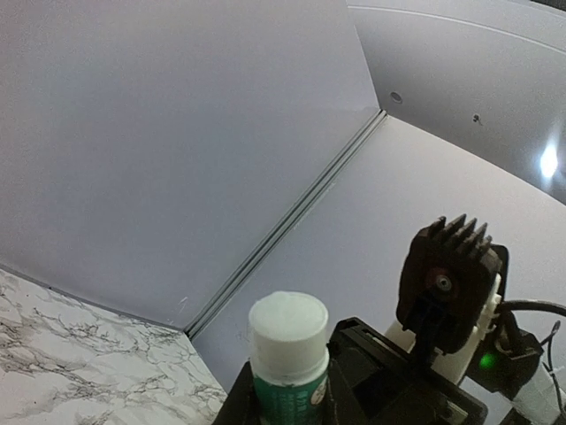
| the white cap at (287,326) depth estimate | 0.063 m |
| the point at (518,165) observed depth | 1.771 m |
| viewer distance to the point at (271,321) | 0.064 m |
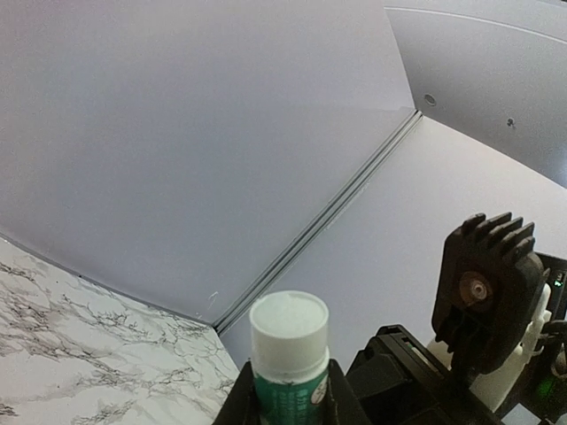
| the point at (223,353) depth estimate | 0.721 m |
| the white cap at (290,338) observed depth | 0.067 m |
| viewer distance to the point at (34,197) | 0.400 m |
